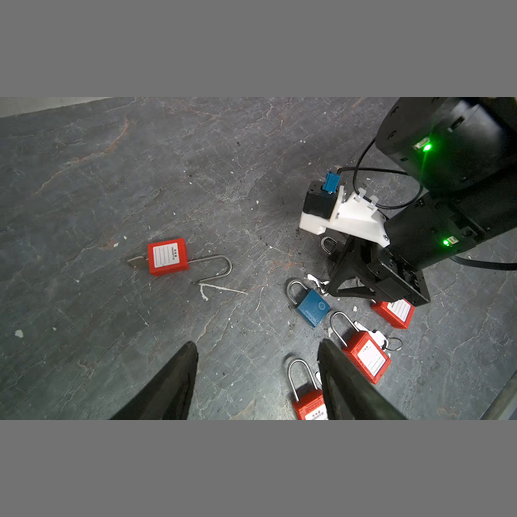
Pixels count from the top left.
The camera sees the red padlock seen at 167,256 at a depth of 23.7 centimeters.
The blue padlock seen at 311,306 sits 25.0 centimeters from the camera.
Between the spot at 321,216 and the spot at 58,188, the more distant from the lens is the spot at 58,188.
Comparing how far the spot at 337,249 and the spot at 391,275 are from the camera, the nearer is the spot at 391,275.
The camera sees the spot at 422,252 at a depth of 17.0 centimeters.
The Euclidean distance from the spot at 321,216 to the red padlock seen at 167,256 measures 19.6 centimeters.
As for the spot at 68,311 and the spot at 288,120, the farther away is the spot at 288,120.
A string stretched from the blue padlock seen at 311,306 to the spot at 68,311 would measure 30.6 centimeters.
